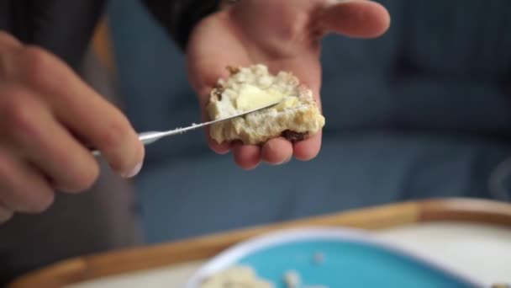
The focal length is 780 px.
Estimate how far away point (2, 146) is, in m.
0.47
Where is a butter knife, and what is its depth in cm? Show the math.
Location: (177, 131)
Edge pixels: (92, 152), (278, 103)
Size in pixels = sqrt((278 - 92)**2 + (152 - 103)**2) = 192 px
Physical size ~ 13.0 cm
Depth = focal length * physical size / size in pixels = 780 * 13.0 / 192 = 52.8 cm
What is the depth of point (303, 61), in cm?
66.5
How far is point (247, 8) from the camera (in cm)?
65.4
